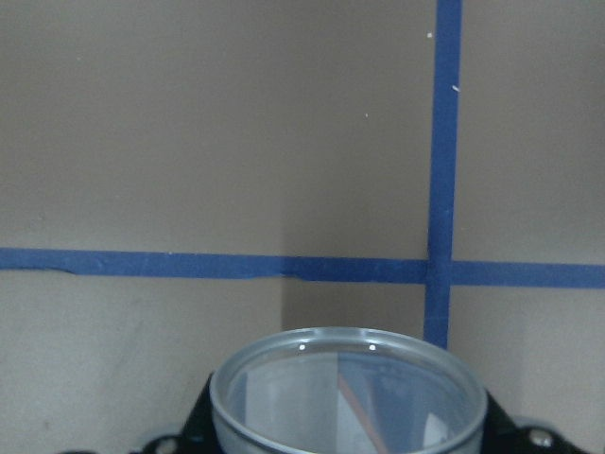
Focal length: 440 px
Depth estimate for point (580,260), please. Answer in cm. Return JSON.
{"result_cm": 17.7}

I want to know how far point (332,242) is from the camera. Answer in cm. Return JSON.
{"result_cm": 17.5}

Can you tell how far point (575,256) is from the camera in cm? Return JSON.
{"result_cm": 17.6}

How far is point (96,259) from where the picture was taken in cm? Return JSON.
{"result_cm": 17.4}

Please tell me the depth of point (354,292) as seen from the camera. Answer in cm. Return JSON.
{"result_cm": 17.7}

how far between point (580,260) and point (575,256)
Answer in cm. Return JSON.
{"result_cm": 0.3}

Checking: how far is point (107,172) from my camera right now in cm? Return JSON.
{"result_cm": 17.1}

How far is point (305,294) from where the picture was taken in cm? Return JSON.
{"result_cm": 17.6}

